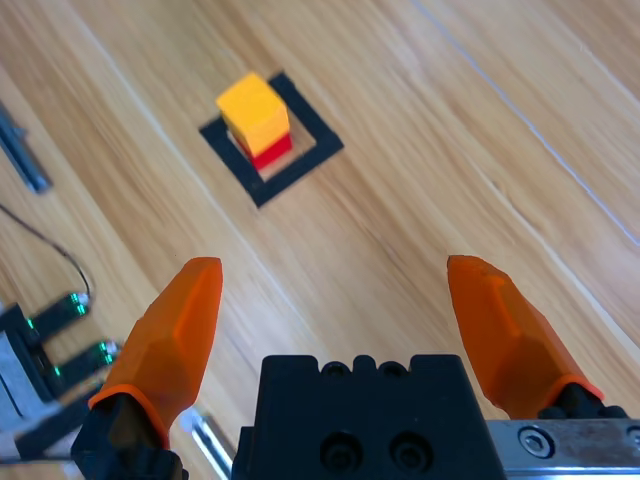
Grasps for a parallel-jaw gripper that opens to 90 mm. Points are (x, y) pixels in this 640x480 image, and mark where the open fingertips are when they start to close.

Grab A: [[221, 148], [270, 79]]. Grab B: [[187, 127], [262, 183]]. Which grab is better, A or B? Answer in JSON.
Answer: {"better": "A", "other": "slips"}

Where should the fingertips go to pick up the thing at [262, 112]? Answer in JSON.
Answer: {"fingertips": [[226, 144], [285, 100]]}

